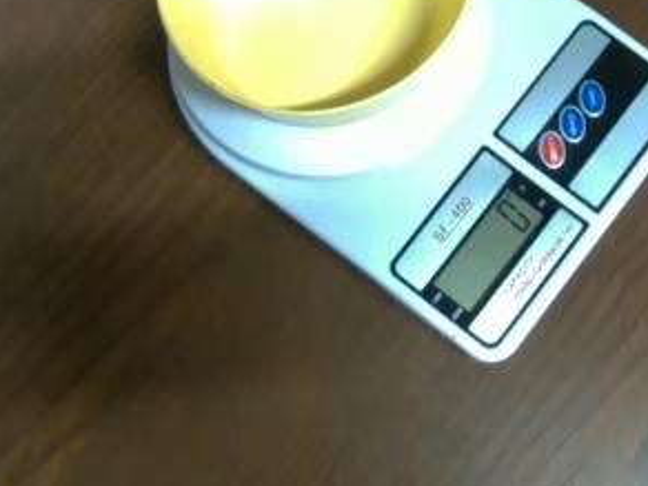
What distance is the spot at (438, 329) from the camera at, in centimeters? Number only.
29.4
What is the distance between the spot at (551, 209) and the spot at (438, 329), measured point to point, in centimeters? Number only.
6.9
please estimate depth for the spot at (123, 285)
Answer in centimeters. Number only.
33.4
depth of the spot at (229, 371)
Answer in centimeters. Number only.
31.8
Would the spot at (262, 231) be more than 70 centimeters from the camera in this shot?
no
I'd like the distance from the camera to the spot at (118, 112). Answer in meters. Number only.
0.355
